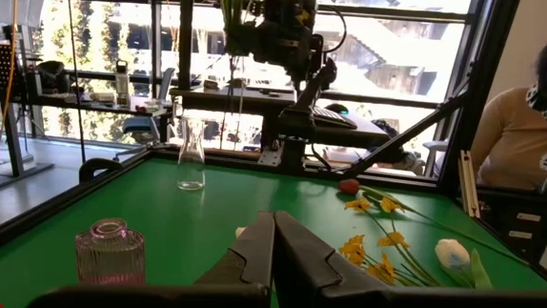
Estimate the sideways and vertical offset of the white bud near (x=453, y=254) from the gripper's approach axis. right by 277 millimeters, then down by 196 millimeters
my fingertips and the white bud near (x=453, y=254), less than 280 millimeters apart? no
